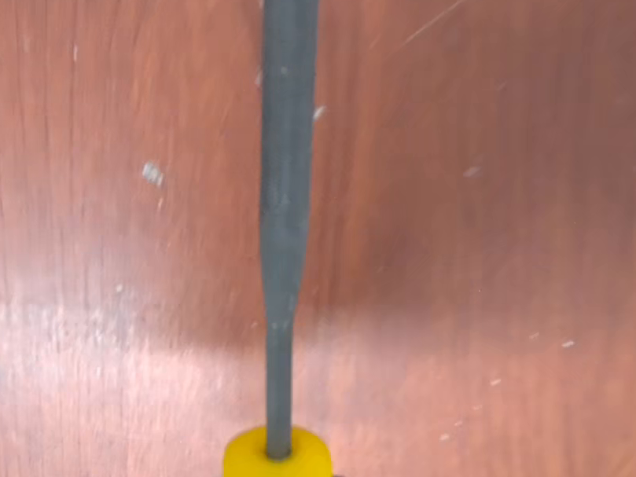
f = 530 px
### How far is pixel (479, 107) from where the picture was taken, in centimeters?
14.7cm

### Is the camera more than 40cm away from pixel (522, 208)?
no

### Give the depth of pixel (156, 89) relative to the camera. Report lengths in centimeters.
13.4cm

